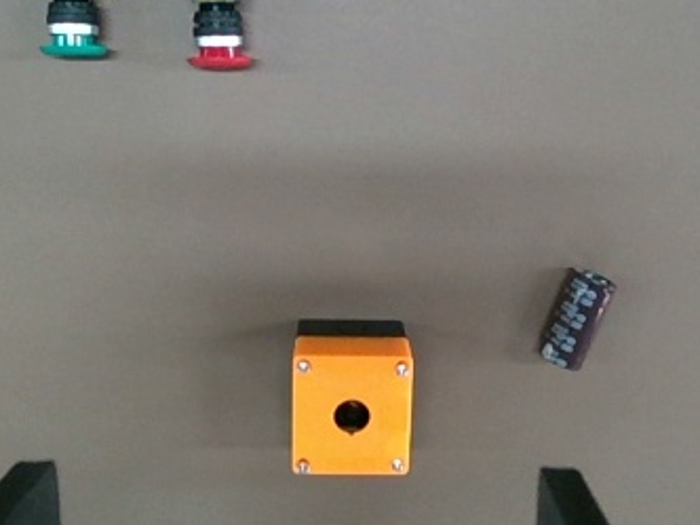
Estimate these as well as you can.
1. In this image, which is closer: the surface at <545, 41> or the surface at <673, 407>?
The surface at <545, 41>
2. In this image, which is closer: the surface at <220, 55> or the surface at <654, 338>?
The surface at <220, 55>
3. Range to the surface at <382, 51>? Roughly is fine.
50 centimeters
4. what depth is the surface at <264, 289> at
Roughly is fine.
54 centimeters
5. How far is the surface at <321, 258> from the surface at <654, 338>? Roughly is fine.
23 centimeters
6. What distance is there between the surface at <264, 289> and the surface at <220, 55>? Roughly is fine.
16 centimeters
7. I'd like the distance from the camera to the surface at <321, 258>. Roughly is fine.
54 centimeters
